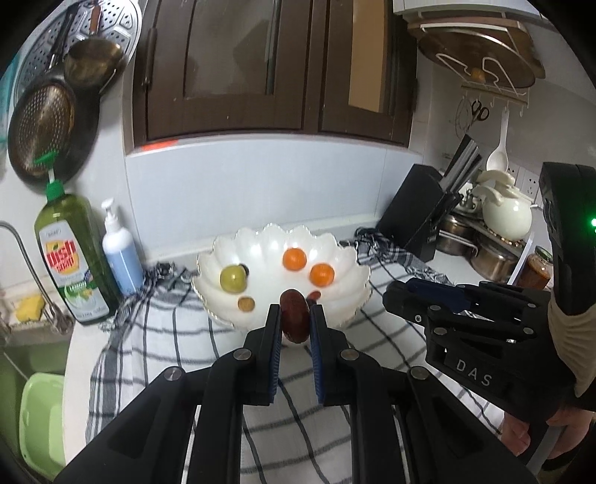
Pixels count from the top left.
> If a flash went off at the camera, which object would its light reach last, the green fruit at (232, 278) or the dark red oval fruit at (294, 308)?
the green fruit
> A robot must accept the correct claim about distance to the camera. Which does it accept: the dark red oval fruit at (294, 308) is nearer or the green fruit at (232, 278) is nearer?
the dark red oval fruit is nearer
